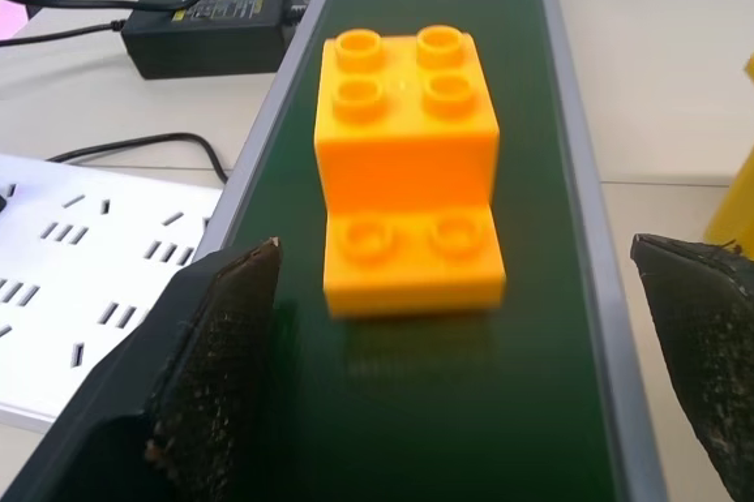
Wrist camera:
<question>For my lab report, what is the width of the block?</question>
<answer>3 cm</answer>
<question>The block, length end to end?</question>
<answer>6 cm</answer>
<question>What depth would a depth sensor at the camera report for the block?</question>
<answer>9 cm</answer>
